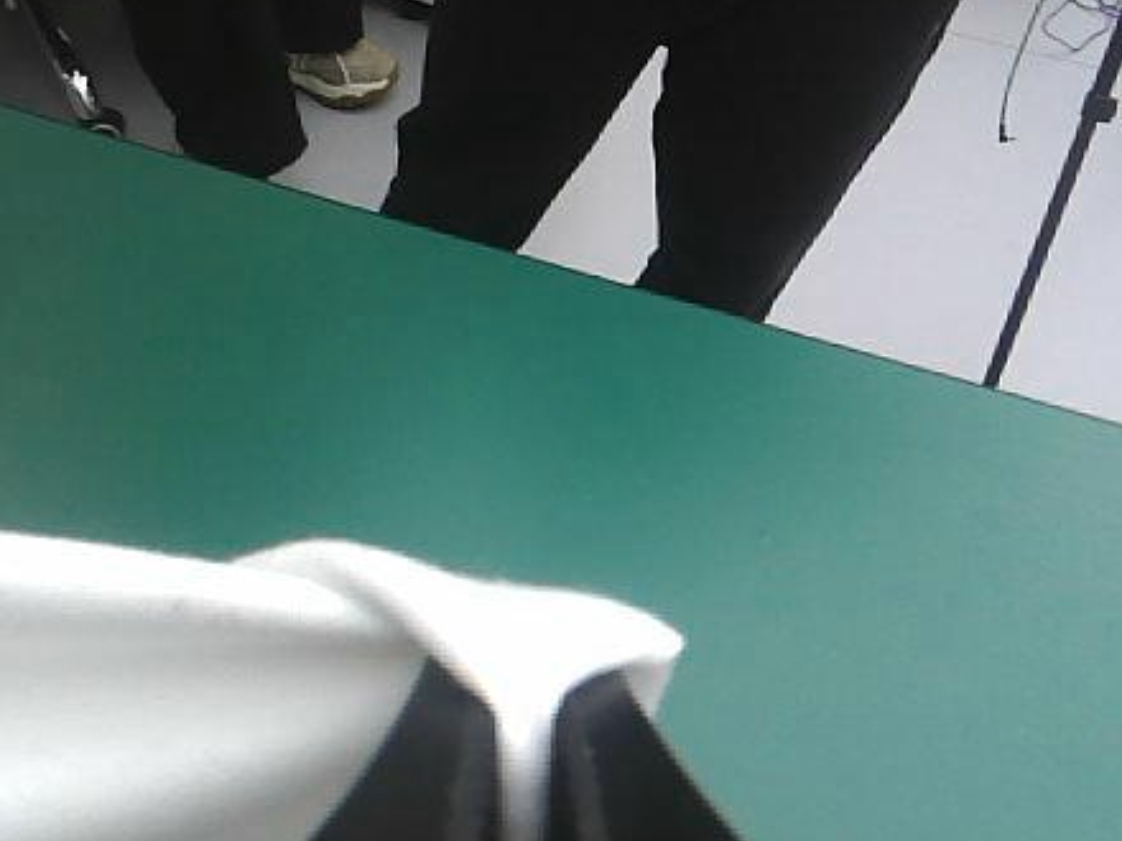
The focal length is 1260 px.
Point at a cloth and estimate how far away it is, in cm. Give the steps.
Position in the image: (796, 62)
Edge pixels: (431, 31), (880, 139)
Span in pixels = √((880 − 431)² + (139 − 31)²) = 462 px
True span ≈ 36.7 cm
Distance from the camera = focal length × true span ÷ span in pixels = 1260 × 36.7 ÷ 462 = 100.1 cm
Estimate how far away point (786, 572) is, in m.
0.607
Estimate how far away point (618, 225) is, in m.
1.823
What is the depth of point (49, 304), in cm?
67.0
